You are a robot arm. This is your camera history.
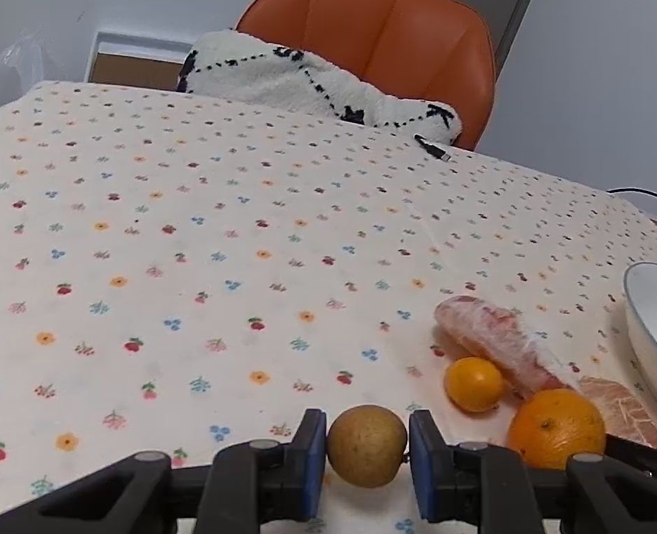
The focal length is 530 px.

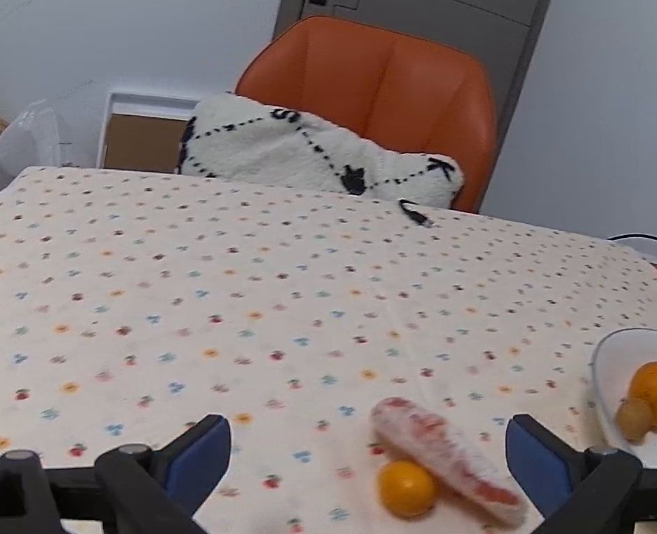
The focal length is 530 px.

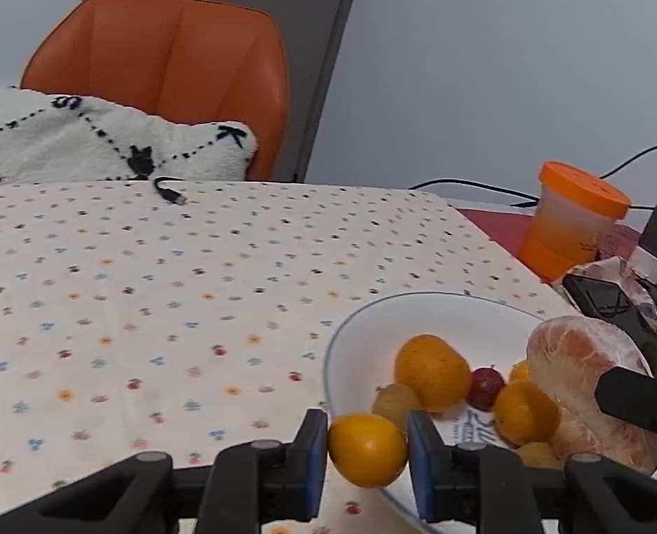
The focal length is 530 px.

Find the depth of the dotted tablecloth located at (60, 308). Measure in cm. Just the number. 28.6
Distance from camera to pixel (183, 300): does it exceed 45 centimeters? Nope.
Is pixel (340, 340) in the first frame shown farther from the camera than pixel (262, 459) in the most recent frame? Yep.
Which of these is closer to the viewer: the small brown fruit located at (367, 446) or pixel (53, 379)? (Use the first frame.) small brown fruit located at (367, 446)
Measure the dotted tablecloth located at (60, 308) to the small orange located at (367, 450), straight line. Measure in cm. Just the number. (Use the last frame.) 23.0
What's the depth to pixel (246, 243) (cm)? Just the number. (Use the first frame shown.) 28.0
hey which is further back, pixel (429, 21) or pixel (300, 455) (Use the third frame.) pixel (429, 21)
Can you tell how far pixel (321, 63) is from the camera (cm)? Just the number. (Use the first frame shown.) 82.2
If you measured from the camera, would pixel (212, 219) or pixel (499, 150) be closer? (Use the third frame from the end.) pixel (212, 219)
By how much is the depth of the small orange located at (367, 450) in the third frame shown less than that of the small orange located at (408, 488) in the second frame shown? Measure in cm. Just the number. 6.6
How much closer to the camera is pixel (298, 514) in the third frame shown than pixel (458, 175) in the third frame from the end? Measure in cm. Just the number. 38.0
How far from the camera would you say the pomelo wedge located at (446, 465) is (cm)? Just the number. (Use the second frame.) 20.0
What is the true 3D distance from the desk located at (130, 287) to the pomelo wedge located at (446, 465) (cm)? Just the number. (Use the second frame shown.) 22.0
